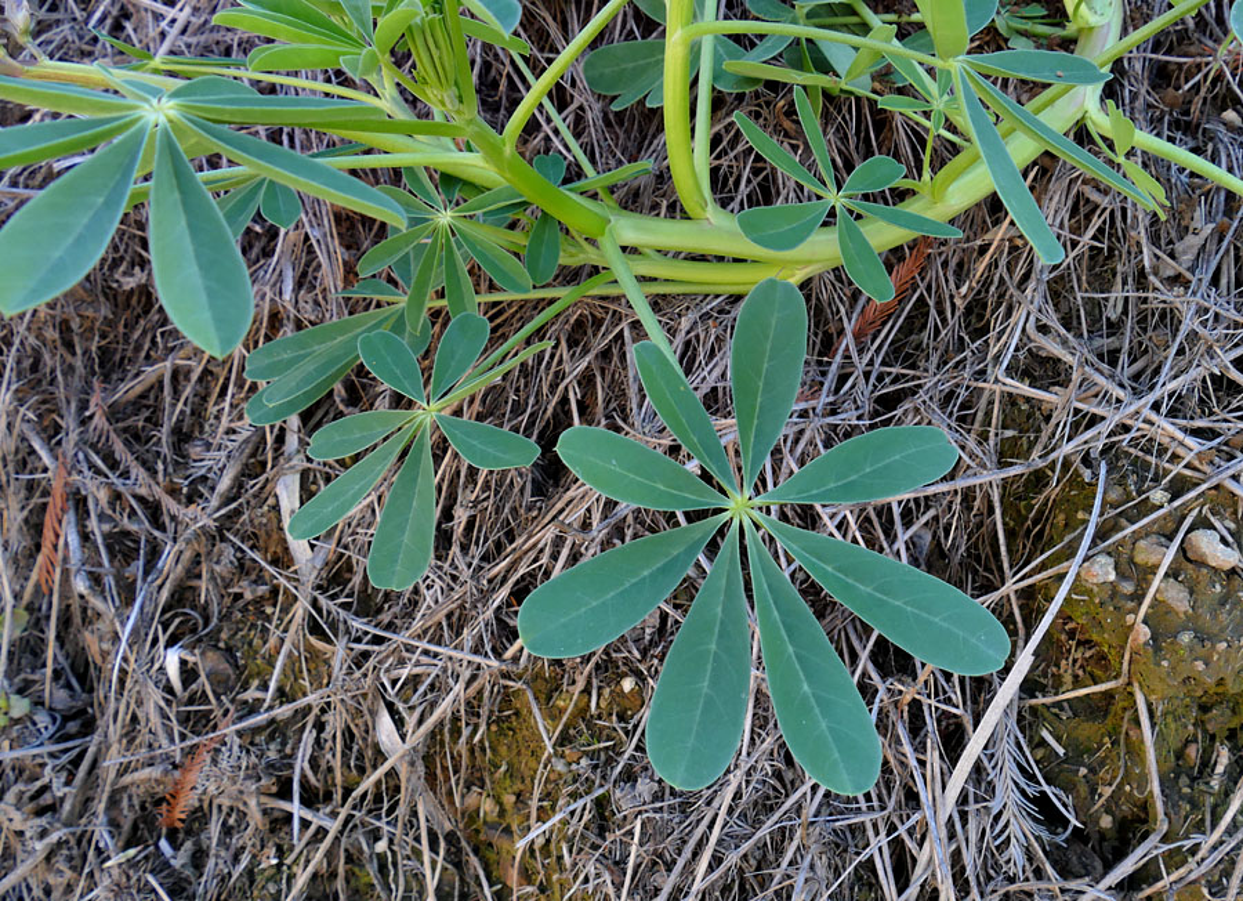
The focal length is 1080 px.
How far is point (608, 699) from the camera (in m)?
0.26
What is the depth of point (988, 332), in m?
0.27
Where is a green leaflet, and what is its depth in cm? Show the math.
Location: (810, 684)
Endpoints: (746, 521), (856, 792)
Size in pixels = sqrt((856 - 746)^2 + (792 - 521)^2) = 292 px
Actual size: about 4.9 cm
Distance from the camera = focal length * actual size / size in pixels = 1080 * 4.9 / 292 = 18.1 cm
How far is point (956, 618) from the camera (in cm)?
18.1
